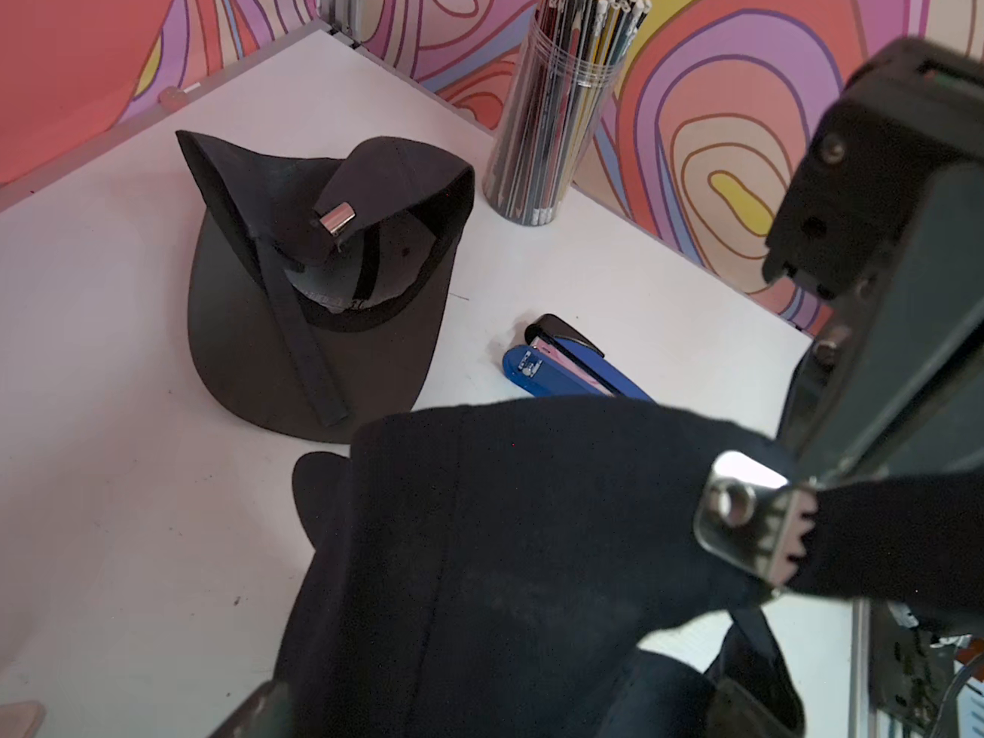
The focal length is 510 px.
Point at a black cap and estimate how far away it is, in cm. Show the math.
Location: (327, 238)
Endpoints: (191, 284), (447, 292)
Apparent size = sqrt((447 - 191)**2 + (292 - 284)**2) = 256 px
True size ~ 17.5 cm
Depth = focal length * true size / apparent size = 510 * 17.5 / 256 = 34.9 cm
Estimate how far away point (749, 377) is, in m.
0.507
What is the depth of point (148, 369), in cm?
34.1
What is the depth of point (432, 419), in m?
0.110
